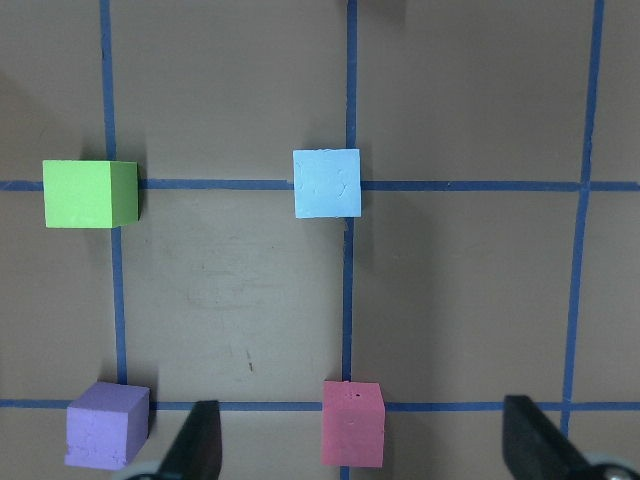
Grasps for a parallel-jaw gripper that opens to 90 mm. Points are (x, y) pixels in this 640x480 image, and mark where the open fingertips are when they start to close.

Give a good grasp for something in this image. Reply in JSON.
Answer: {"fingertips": [[91, 148], [98, 235]]}

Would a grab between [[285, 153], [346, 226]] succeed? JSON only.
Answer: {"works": true}

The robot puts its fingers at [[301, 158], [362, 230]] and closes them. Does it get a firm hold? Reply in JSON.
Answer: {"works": false, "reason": "finger_hits_object"}

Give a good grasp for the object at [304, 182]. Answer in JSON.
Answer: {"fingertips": [[284, 183], [368, 182]]}

